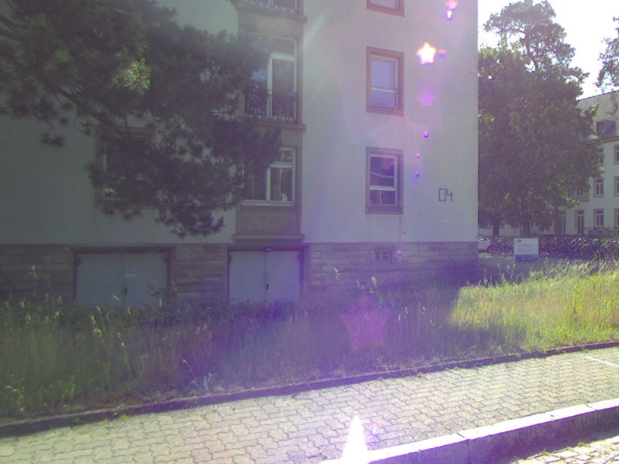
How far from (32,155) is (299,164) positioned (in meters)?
7.43

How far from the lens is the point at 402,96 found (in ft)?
68.6

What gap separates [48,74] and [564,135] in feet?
102

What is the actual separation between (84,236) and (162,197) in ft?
18.3

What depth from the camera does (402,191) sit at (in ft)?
68.9

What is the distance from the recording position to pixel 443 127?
21.6m

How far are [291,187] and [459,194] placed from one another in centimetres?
675

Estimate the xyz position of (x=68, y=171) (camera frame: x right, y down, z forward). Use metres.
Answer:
(-6.44, -1.61, 17.15)

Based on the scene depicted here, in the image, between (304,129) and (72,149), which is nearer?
(72,149)

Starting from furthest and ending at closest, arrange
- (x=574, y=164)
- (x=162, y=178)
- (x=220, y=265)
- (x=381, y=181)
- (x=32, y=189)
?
(x=574, y=164)
(x=381, y=181)
(x=220, y=265)
(x=32, y=189)
(x=162, y=178)

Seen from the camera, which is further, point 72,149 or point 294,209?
point 294,209

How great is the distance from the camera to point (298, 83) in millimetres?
19490

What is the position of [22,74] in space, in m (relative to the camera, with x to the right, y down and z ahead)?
(-3.32, -1.80, 7.47)

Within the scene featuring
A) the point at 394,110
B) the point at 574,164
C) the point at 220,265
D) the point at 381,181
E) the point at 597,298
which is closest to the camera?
the point at 597,298

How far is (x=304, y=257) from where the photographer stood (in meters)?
19.8

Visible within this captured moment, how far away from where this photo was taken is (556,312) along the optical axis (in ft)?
26.1

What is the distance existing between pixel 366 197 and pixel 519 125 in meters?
16.2

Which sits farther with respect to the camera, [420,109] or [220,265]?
[420,109]

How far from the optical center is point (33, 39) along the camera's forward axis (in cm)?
740

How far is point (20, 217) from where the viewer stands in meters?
16.8

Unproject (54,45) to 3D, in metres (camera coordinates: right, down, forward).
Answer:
(-3.06, -2.19, 7.66)

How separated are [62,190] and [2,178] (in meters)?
1.39

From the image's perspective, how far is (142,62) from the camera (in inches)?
310
